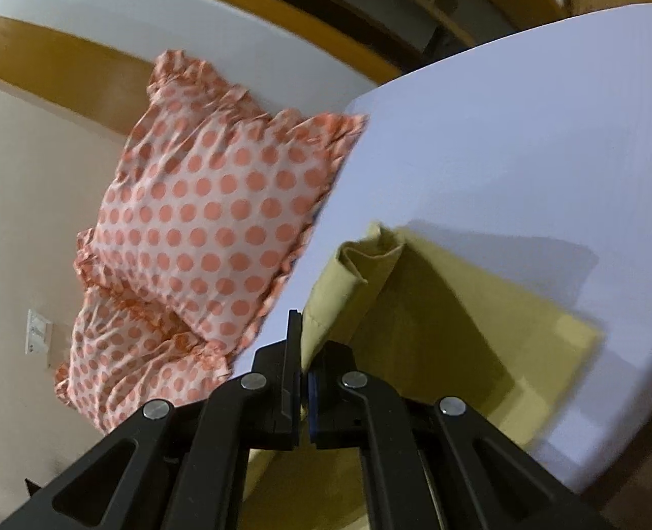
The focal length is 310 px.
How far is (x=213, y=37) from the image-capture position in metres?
0.481

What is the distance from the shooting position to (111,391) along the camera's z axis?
0.572m

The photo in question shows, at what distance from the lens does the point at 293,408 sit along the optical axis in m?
0.077

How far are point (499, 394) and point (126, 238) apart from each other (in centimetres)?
55.5

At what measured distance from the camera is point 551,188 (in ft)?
0.419

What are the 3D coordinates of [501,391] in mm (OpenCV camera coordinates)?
(77, 56, 113)

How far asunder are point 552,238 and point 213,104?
528 mm

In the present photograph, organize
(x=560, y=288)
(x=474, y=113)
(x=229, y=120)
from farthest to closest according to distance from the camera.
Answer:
(x=229, y=120) > (x=474, y=113) > (x=560, y=288)

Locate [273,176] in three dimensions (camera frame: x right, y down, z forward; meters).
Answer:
(-0.076, -0.128, 0.436)

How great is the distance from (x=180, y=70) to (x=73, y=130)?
12.88 inches

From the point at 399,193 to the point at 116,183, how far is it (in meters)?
0.496

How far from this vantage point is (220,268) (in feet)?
1.468

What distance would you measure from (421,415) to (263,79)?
0.635 m

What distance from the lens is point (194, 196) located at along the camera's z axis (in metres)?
0.432

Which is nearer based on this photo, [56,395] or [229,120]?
[229,120]

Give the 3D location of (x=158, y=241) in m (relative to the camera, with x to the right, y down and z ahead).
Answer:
(-0.262, -0.034, 0.443)

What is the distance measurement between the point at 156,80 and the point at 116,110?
0.136 m

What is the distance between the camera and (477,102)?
203mm

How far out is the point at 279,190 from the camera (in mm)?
439

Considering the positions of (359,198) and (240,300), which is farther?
(240,300)

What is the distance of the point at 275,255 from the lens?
17.90 inches

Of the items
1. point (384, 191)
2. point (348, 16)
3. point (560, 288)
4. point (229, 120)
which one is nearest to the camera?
point (560, 288)

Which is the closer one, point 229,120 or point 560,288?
point 560,288
